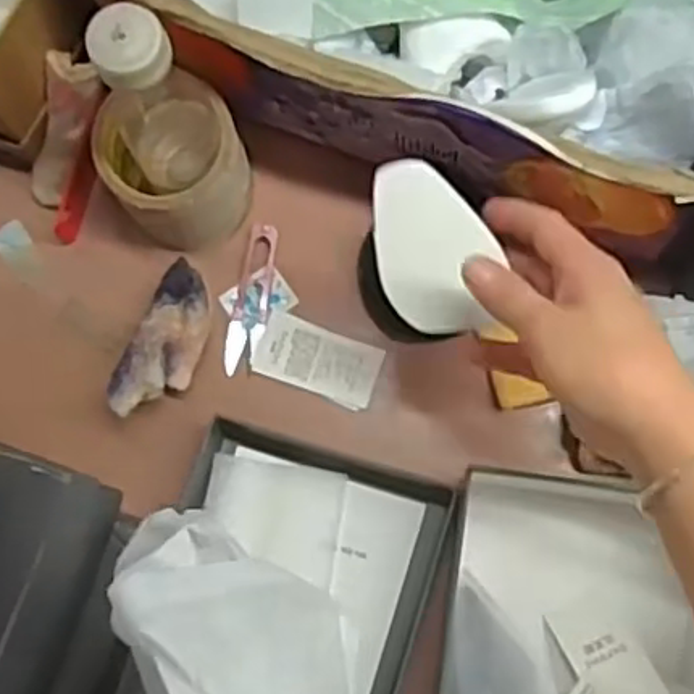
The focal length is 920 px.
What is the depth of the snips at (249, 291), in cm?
62.6
